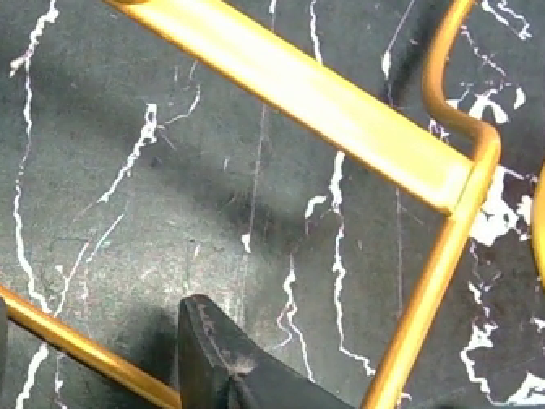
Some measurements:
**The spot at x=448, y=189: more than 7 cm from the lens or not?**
yes

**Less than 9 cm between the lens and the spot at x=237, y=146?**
no

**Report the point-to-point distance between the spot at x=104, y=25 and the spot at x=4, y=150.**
4.0 cm

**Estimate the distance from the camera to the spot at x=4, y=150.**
15.2 cm

